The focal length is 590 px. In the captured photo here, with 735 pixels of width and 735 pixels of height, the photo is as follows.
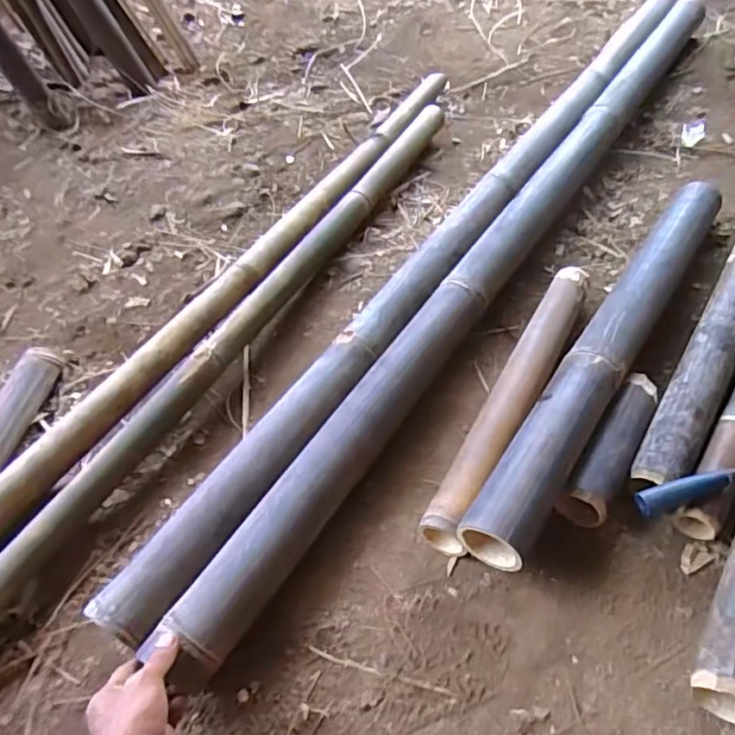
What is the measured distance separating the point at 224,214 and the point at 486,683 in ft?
2.968

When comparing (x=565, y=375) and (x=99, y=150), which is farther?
(x=99, y=150)

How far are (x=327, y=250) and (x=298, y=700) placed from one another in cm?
66.5

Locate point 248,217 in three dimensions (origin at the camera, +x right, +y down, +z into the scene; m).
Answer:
(-0.214, -0.274, 1.128)

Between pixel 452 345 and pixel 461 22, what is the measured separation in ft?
3.714

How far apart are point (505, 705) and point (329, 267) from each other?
69.4 cm

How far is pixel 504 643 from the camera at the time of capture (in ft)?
1.917

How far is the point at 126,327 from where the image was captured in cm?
99.3

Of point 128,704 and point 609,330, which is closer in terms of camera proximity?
point 128,704

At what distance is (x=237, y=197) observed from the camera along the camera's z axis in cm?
116.0

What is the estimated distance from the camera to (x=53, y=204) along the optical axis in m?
1.229

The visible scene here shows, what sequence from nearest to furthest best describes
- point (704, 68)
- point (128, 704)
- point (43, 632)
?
1. point (128, 704)
2. point (43, 632)
3. point (704, 68)

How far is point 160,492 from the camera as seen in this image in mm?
766

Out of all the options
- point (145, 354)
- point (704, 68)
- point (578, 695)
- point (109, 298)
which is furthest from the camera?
point (704, 68)

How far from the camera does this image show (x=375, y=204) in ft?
3.552

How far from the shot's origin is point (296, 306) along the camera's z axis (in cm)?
94.6

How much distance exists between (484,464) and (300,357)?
34.9 centimetres

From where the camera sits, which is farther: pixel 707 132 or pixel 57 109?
pixel 57 109

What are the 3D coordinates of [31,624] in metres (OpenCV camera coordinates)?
(-0.367, 0.284, 0.688)

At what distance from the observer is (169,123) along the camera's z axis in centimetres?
137.1

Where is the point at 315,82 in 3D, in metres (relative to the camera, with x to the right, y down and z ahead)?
(-0.116, -0.667, 1.431)

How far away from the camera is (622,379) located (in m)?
0.698

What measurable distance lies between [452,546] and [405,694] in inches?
6.06
